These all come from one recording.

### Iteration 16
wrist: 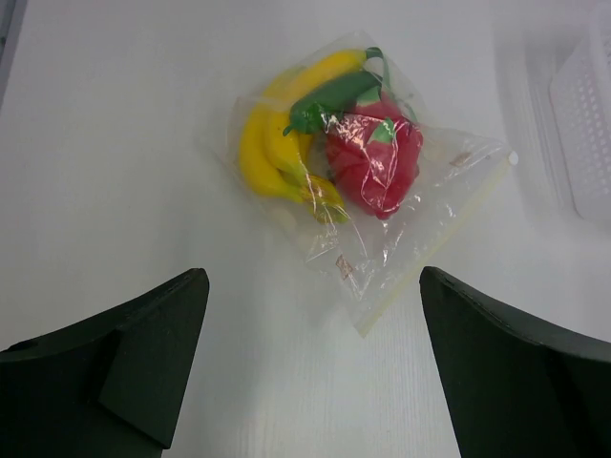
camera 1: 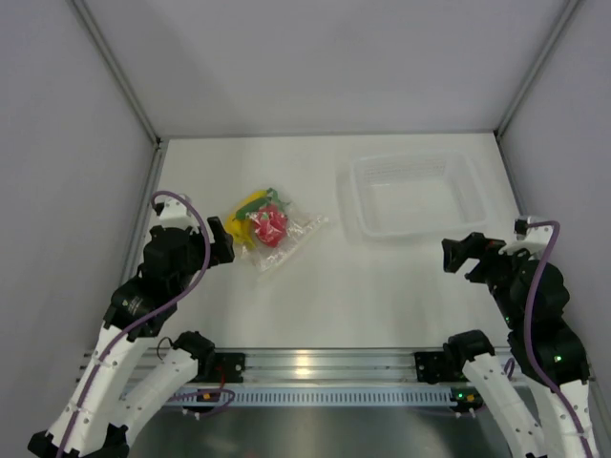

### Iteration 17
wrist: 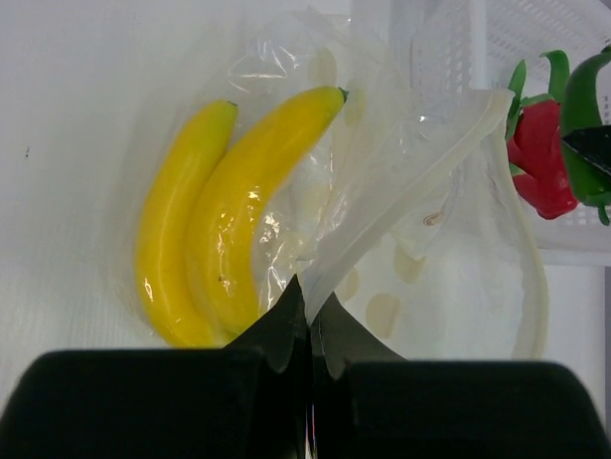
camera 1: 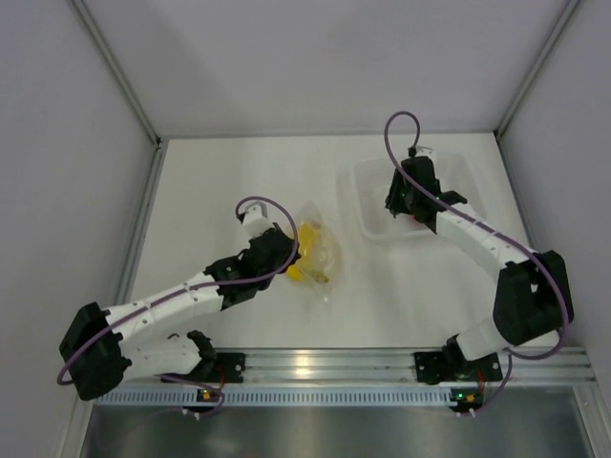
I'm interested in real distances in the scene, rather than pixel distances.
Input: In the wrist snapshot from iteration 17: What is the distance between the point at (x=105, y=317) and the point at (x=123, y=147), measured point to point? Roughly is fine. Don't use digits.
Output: one hundred six millimetres
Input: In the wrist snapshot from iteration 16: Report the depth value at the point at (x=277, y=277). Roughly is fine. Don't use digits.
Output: three hundred eighty-three millimetres
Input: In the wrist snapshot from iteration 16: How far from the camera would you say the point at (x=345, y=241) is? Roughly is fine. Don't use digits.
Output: four hundred two millimetres
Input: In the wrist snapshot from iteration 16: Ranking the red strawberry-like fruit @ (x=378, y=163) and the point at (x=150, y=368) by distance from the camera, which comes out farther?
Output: the red strawberry-like fruit @ (x=378, y=163)
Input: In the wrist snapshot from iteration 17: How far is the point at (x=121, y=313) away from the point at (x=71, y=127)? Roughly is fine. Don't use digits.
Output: one hundred sixteen millimetres
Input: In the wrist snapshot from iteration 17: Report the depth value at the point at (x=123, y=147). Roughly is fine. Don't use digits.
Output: two hundred forty-six millimetres
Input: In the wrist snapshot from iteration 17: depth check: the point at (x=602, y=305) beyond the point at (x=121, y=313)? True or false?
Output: true
